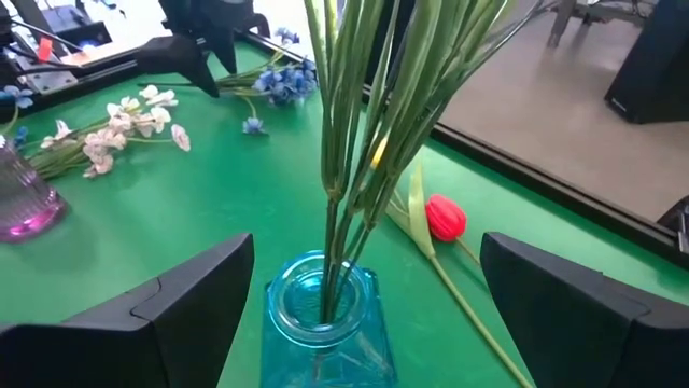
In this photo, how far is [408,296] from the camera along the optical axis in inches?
11.69

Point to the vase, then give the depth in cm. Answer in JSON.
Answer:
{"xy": [321, 316], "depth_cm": 16.1}

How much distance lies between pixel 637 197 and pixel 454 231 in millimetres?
1686

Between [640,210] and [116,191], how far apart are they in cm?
185.9

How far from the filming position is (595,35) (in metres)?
2.714

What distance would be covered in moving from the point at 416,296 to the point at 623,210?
0.230m

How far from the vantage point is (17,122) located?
49.2cm

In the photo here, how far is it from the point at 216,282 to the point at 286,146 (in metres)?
0.377

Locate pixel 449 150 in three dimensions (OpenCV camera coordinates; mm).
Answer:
(132, -50, 433)

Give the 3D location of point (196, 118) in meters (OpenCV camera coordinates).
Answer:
(-0.208, -0.103, 0.493)

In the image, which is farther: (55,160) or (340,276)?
(55,160)

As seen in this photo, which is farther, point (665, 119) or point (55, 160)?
point (665, 119)

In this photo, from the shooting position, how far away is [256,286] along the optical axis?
0.306 meters

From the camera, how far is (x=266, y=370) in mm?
171

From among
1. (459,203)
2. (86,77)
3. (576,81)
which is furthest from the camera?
(576,81)

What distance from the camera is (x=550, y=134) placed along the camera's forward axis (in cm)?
184.4

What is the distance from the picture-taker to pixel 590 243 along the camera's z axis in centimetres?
33.2

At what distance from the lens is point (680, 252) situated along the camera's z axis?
299mm
